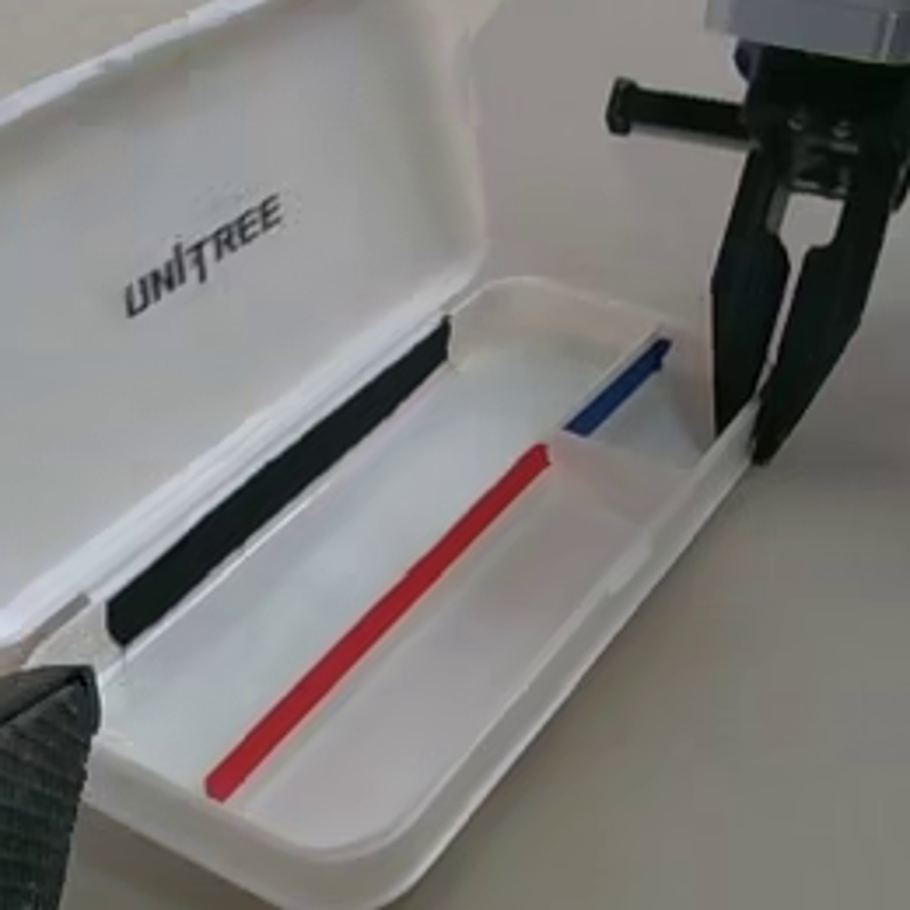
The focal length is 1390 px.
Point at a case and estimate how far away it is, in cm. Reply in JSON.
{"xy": [155, 383], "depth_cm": 31.3}
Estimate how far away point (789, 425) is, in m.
0.33
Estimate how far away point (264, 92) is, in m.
0.31
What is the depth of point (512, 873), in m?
0.25
